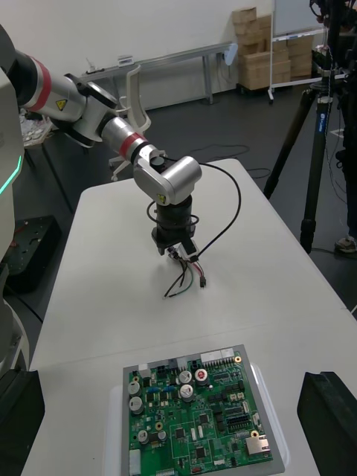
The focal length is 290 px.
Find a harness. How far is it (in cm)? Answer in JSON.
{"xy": [202, 282], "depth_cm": 76.4}
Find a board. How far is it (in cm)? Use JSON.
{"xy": [198, 416], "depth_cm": 38.1}
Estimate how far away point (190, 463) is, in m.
0.344
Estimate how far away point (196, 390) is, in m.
0.407
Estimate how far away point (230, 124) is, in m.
3.947
